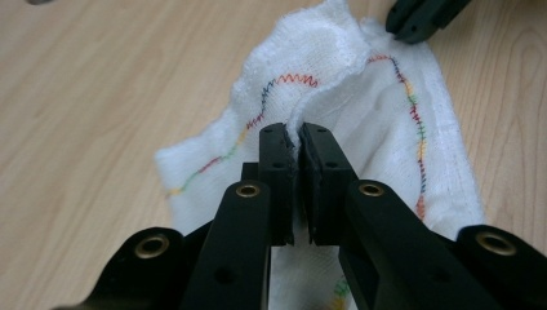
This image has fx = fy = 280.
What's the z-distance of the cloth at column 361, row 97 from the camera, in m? Approximately 0.16 m.
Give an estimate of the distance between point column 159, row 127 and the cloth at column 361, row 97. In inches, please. Roughly 5 in.
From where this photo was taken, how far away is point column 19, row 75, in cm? It's roughly 22 cm from the lens.
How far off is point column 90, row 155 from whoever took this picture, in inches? It's roughly 7 in from the lens.
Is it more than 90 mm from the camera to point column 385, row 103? Yes
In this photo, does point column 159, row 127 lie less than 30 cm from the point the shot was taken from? Yes
